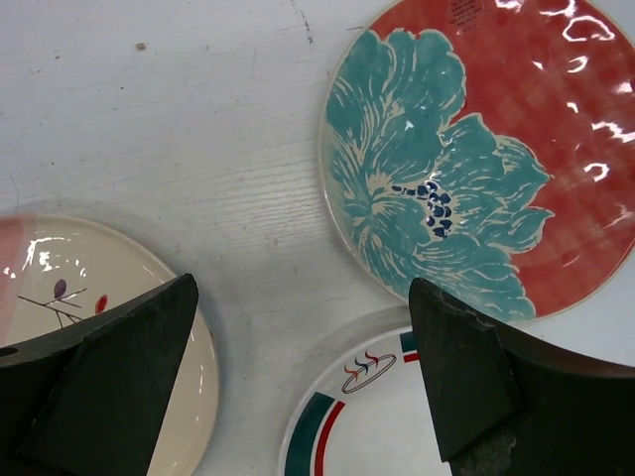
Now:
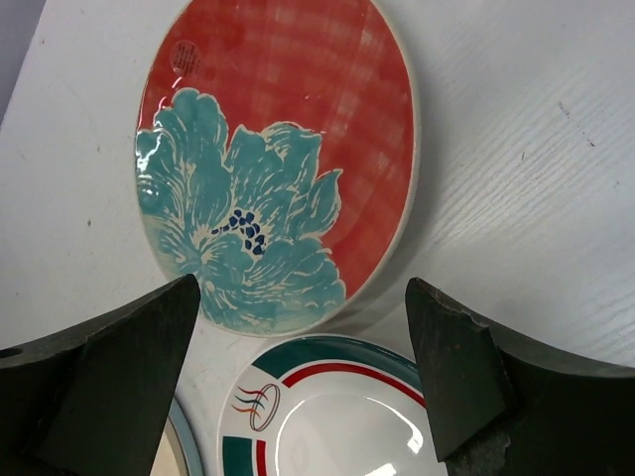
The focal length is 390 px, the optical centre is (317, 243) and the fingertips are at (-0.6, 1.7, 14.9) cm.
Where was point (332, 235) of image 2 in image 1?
[523, 258]
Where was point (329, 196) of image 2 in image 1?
[532, 227]
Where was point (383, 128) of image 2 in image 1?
[609, 209]
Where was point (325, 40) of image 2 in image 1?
[597, 114]
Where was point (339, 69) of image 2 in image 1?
[593, 143]
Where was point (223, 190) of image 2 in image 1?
[426, 156]
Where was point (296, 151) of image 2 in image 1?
[521, 173]
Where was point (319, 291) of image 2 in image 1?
[502, 298]
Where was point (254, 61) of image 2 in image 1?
[524, 74]
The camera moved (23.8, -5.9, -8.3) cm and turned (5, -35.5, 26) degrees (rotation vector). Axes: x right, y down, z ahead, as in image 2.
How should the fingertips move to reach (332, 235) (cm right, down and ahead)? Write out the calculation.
In image 1: (523, 258)
Lens distortion: small
Without the rotation = (523, 258) rotated by (-5, 35.5, -26) degrees = (1047, 55)
Shift in x = 1047 - 332 = 715 px
Pixels from centre = 1047 - 317 = 730 px
Depth = (focal length * move right - pixels from centre * move ahead) / shift = (390 * 23.8 - 730 * (-8.3)) / 715 = (9282 - (-6059)) / 715 = 15341 / 715 = 21.5 cm
Right of the camera = (x - centre x) * depth / focal length = (332 - 317) * 21.5 / 390 = 0.8 cm
Down from the camera = (y - centre y) * depth / focal length = (235 - 243) * 21.5 / 390 = -0.4 cm
Offset = (right, down, depth) - fingertips = (0.8, -0.4, 21.5) - (-0.6, 1.7, 14.9) = (1.4, -2.1, 6.6) cm
Would the fingertips close on that exact spot? no
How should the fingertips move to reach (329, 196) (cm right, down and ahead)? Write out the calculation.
In image 1: (532, 227)
Lens distortion: small
Without the rotation = (532, 227) rotated by (-5, 35.5, -26) degrees = (1031, -4)
Shift in x = 1031 - 329 = 702 px
Pixels from centre = 1031 - 317 = 714 px
Depth = (focal length * move right - pixels from centre * move ahead) / shift = (390 * 23.8 - 714 * (-8.3)) / 702 = (9282 - (-5926.2)) / 702 = 15208.2 / 702 = 21.7 cm
Right of the camera = (x - centre x) * depth / focal length = (329 - 317) * 21.7 / 390 = 0.7 cm
Down from the camera = (y - centre y) * depth / focal length = (196 - 243) * 21.7 / 390 = -2.6 cm
Offset = (right, down, depth) - fingertips = (0.7, -2.6, 21.7) - (-0.6, 1.7, 14.9) = (1.3, -4.3, 6.8) cm
Would the fingertips close on that exact spot? no
